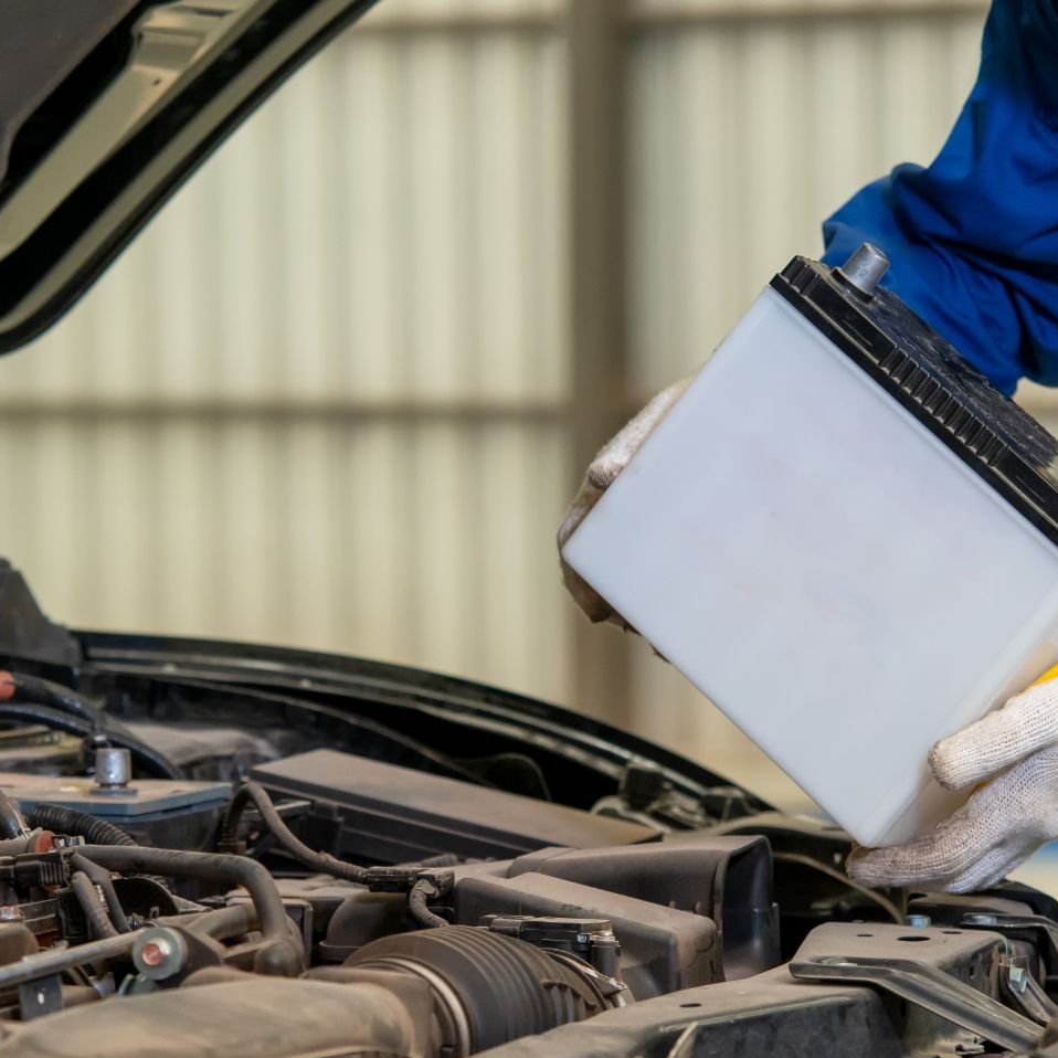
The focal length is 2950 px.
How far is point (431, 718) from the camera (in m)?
2.096
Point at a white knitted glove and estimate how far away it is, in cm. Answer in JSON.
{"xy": [1048, 762], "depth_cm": 160.4}
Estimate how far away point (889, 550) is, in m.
1.604
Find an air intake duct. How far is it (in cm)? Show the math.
Position in the image: (486, 983)
Opposite edges: (355, 953), (602, 1008)
Size in the image = sqrt((602 - 355)^2 + (1008 - 953)^2) = 253 px
Real size: about 12.6 cm
Depth = focal length * real size / size in the image = 2950 * 12.6 / 253 = 146.9 cm
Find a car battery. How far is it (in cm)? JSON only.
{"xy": [866, 543], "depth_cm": 161.0}
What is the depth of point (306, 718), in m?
2.097
